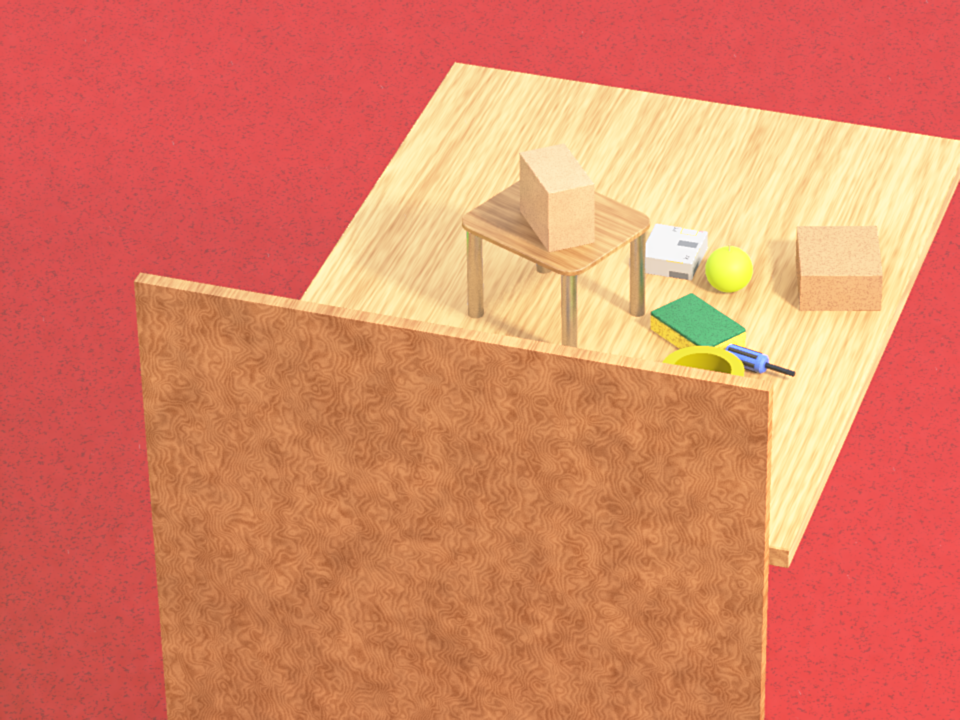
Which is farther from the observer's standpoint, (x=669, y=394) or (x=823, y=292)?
(x=823, y=292)

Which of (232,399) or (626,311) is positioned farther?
(626,311)

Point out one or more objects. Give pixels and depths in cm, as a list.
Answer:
- box (556,197): 540.5 cm

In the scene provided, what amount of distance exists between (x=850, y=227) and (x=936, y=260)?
1.65 m

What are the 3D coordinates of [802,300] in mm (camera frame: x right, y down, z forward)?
(429, -79, 5581)

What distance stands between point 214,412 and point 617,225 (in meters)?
0.68

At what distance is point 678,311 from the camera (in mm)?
5543

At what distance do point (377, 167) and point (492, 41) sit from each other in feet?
1.60

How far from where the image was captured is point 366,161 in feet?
24.85

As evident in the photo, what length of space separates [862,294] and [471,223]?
20.91 inches

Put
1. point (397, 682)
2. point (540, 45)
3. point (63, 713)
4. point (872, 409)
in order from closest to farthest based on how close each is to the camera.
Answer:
point (397, 682) < point (63, 713) < point (872, 409) < point (540, 45)

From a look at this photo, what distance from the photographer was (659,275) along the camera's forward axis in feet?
18.59

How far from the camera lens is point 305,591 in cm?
523.5

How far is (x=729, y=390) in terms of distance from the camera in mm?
4853

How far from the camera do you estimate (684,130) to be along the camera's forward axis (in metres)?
5.97

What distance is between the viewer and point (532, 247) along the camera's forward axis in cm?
546.0

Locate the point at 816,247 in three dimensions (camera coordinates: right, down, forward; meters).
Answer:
(0.450, -0.150, 5.613)

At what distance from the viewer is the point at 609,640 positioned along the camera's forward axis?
201.61 inches
